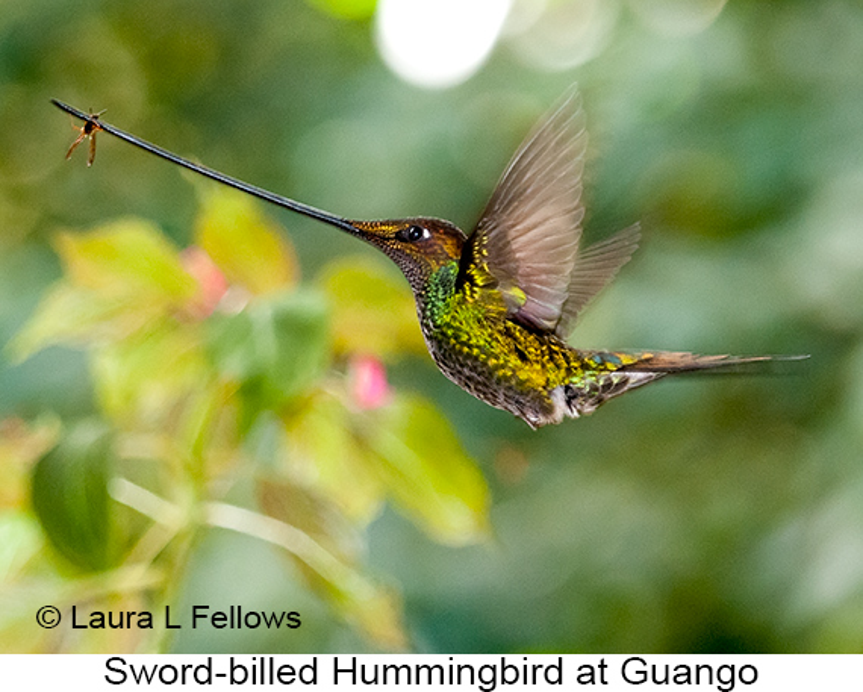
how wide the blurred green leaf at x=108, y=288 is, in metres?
0.034 metres

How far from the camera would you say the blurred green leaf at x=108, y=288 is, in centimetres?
42.4 centimetres

